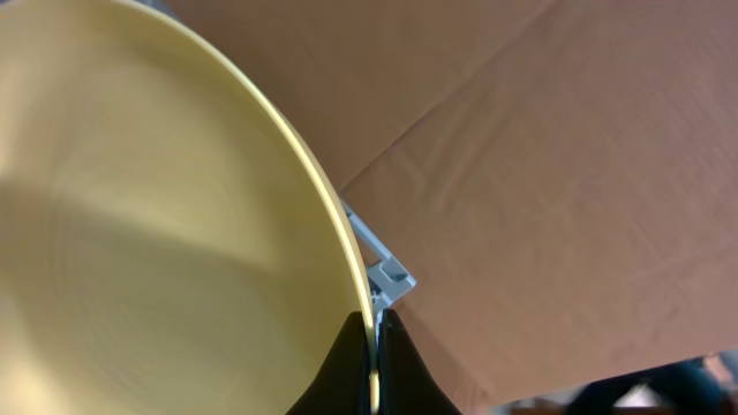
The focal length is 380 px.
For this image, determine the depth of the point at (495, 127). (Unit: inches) 16
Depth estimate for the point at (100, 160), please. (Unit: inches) 4
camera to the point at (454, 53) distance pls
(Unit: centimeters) 38
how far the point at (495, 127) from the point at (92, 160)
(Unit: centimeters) 37
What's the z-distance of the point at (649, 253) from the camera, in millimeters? 393
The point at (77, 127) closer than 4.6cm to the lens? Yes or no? No.
